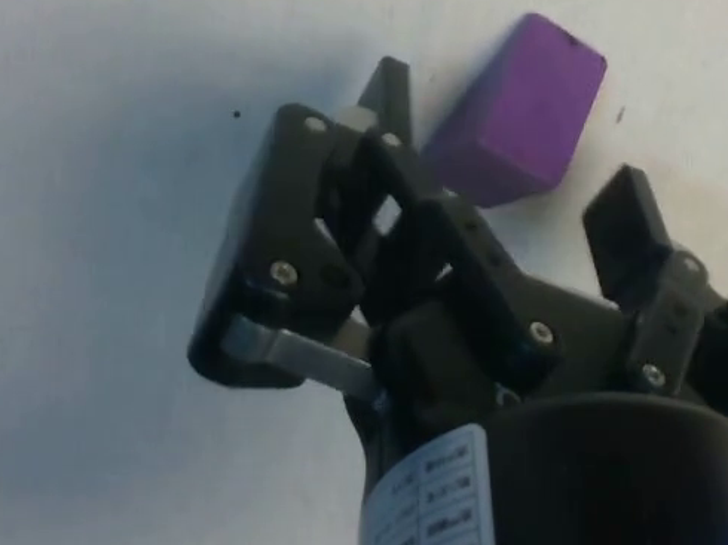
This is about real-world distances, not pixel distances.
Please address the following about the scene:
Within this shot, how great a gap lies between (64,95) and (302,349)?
0.482ft

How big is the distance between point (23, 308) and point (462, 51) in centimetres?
16.7

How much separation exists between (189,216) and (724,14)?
163mm

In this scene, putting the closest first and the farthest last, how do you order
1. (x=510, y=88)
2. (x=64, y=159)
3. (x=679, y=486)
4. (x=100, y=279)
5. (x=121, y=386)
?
(x=679, y=486) → (x=510, y=88) → (x=64, y=159) → (x=100, y=279) → (x=121, y=386)

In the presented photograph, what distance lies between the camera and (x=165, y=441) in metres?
0.341

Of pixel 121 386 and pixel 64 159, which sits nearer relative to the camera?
pixel 64 159

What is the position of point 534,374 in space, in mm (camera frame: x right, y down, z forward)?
(26, 16, 138)

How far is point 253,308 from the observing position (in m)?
0.144

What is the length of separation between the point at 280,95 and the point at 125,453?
16.3 cm

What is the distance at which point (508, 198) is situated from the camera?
258mm

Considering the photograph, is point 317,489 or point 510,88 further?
point 317,489

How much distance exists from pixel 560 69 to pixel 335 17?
0.202 ft

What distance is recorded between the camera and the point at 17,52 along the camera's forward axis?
9.81 inches

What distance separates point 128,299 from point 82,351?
30 millimetres

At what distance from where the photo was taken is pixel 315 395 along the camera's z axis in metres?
0.327

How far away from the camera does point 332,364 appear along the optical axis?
0.147 meters

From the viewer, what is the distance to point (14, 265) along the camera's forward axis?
29.2 centimetres

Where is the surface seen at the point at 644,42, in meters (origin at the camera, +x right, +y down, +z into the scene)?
(0.076, -0.062, 0.246)

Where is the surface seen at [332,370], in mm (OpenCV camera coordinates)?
(-5, 16, 148)

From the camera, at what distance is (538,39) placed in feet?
0.782

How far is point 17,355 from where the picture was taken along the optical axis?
12.41 inches

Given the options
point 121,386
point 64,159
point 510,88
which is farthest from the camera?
point 121,386

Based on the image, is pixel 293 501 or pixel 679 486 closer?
pixel 679 486
